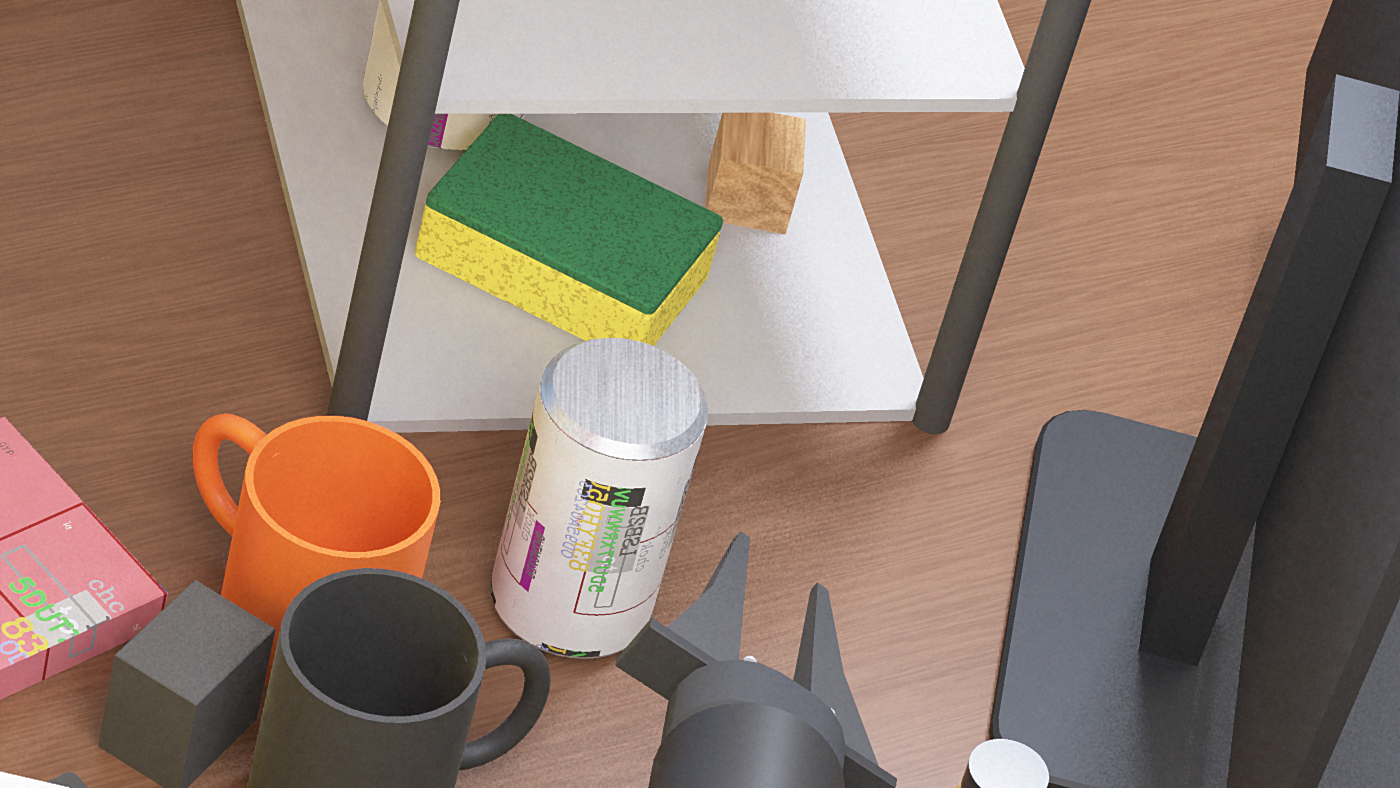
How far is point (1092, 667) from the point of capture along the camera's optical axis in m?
2.038

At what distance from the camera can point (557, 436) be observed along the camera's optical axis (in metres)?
1.922

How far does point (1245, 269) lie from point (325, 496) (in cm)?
48.6

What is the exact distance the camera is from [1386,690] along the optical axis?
6.769 feet

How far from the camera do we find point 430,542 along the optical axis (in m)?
1.936

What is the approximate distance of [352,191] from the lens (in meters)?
2.157

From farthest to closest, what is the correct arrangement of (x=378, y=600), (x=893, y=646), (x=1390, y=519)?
(x=893, y=646) > (x=378, y=600) > (x=1390, y=519)

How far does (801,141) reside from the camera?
2.184 m

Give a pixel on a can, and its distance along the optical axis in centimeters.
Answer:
(597, 496), 192.9 centimeters

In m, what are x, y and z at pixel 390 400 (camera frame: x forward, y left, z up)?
(2.071, 0.128, -0.003)

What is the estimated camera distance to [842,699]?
179.5 cm

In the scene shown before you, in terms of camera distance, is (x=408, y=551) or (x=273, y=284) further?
(x=273, y=284)

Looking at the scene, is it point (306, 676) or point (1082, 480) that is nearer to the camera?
point (306, 676)

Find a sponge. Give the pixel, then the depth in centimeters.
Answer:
[567, 234], 211.1 centimeters

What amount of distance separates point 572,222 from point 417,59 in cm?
21.9

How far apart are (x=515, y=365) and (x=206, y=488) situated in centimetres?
17.4

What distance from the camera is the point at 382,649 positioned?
1900 millimetres

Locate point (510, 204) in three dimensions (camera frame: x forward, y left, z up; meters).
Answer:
(2.117, 0.080, 0.080)

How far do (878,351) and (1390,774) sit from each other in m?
0.293
